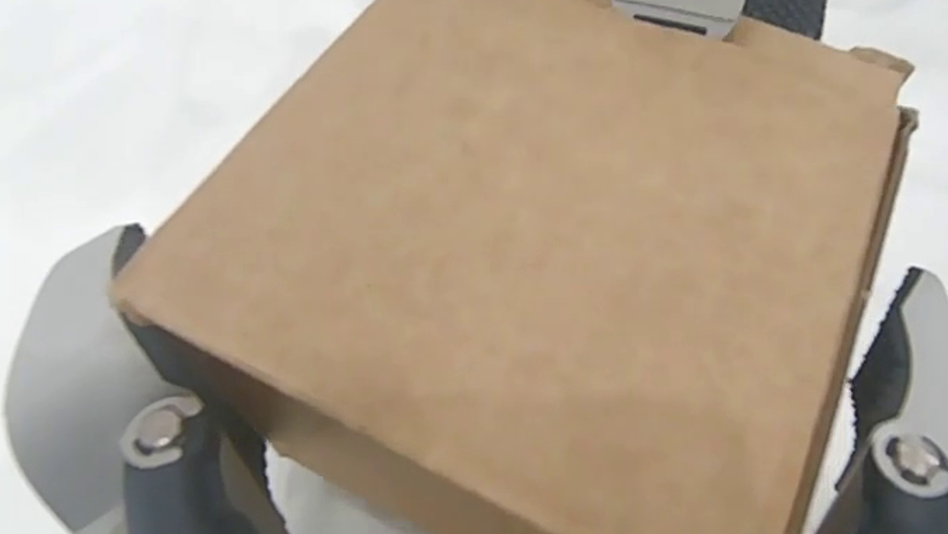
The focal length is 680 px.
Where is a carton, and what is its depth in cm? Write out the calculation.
Location: (566, 151)
Edges: (223, 159), (845, 377)
Size in the image = sqrt((845 - 223)**2 + (377 - 159)**2) = 659 px
True size ~ 8.6 cm
Distance = focal length * true size / size in the image = 680 * 8.6 / 659 = 8.9 cm
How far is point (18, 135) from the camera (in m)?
0.189
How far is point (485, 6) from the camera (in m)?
0.109
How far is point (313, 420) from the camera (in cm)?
7.9
